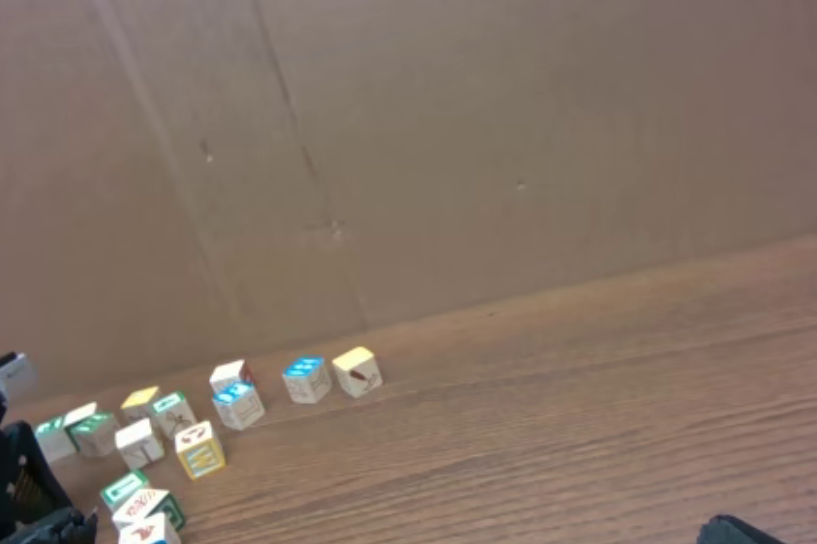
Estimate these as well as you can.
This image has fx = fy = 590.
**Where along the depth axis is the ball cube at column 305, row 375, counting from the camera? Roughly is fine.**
around 53 centimetres

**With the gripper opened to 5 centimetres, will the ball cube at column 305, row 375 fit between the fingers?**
yes

